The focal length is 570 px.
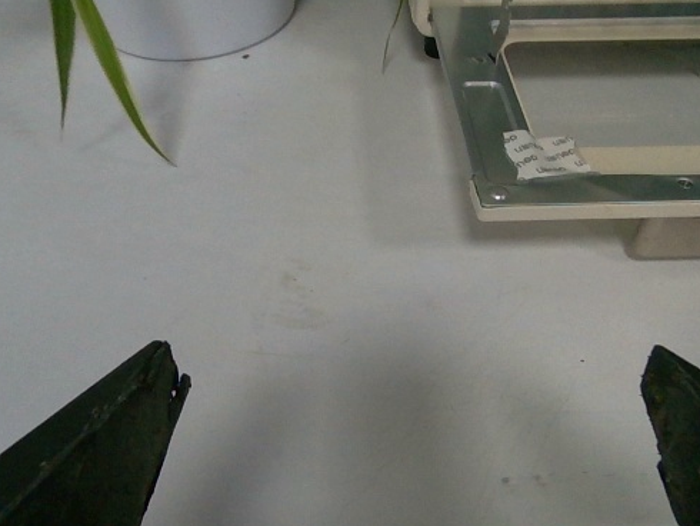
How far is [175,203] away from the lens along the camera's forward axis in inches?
10.83

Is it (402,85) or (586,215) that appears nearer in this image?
(586,215)

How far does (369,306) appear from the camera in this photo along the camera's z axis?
23.3 cm

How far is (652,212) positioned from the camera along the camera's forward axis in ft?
0.69

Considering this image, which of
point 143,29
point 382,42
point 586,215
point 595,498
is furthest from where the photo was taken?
point 382,42

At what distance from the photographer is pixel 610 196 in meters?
0.21

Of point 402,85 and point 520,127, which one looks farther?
point 402,85

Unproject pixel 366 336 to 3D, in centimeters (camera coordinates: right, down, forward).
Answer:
(0.6, 2.9, 22.3)

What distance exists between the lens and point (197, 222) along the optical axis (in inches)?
10.49

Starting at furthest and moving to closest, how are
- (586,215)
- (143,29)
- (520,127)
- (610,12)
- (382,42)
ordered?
(382,42)
(143,29)
(610,12)
(520,127)
(586,215)

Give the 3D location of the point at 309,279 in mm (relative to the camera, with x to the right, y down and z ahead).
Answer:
(-17, 7, 242)

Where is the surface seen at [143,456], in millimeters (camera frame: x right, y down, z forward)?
(-32, 30, 87)

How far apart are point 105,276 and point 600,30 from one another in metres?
0.27

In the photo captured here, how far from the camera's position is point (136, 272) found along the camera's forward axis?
9.69 inches

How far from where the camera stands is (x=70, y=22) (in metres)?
0.24

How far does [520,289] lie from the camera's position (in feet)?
0.78

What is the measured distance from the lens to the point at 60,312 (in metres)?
0.23

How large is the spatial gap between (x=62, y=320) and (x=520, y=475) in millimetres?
184

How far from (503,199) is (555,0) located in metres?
0.15

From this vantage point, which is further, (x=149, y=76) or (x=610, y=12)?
(x=149, y=76)

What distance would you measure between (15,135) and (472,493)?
0.982 feet

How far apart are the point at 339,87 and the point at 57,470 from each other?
1.001 ft

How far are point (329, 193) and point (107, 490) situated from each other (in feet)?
0.70
